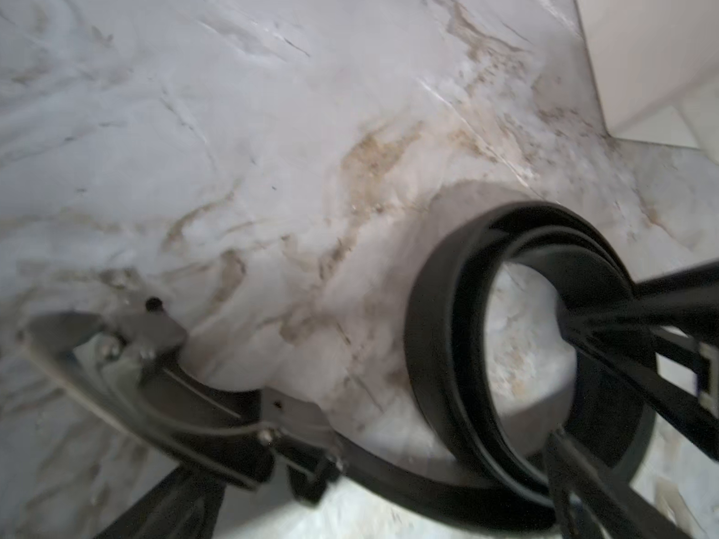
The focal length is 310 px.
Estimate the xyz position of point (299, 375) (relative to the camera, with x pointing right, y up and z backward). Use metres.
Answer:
(-0.024, -0.039, -0.122)

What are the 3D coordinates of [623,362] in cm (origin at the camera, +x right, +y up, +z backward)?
(13.0, -4.3, -14.3)

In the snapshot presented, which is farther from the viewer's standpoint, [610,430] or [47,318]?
[610,430]

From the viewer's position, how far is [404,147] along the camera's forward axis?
6.22 inches

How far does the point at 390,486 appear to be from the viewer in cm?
11.7

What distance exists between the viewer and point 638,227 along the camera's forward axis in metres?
0.216

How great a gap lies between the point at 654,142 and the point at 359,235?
0.266 metres

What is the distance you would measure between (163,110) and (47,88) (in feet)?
0.111

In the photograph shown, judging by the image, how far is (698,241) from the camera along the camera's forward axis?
24.1 cm

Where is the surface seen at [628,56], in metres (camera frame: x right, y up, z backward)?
(0.184, 0.136, -0.204)

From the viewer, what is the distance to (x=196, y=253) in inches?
4.66

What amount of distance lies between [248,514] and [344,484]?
35mm

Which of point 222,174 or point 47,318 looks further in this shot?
point 222,174

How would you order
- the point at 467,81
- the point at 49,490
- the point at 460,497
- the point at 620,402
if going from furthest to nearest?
the point at 467,81, the point at 620,402, the point at 460,497, the point at 49,490

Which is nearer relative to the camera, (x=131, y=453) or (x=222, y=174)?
(x=131, y=453)

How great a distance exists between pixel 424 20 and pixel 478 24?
0.136 ft

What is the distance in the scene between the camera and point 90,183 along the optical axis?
0.368 feet

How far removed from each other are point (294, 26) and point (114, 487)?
0.605ft

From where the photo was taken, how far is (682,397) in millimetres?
121

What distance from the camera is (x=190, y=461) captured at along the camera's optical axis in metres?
0.077

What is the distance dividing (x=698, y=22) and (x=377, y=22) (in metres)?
0.184

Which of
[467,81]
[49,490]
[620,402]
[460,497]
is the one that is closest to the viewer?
[49,490]

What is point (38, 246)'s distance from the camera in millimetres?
104
